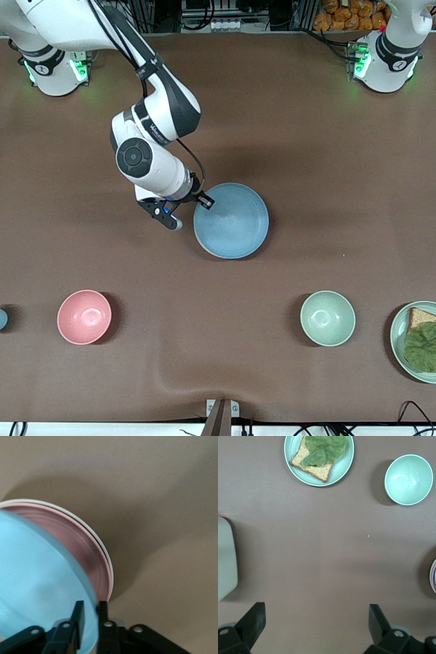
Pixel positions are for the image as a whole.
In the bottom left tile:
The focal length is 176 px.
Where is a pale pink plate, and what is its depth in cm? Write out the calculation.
Pixel: (81, 557)
Opposite edges: (20, 498), (113, 580)
Size in the image = √((113 - 20)² + (580 - 498)²) = 124 px
Real size ≈ 12.7 cm
Depth = focal length · real size / size in the image = 176 · 12.7 / 124 = 18.0 cm
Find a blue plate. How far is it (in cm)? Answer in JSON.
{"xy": [20, 577], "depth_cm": 18.5}
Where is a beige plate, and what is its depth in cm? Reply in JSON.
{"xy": [101, 544], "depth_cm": 17.6}
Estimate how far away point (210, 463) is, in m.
0.172
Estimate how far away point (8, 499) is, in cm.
20.7
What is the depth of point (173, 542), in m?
0.207
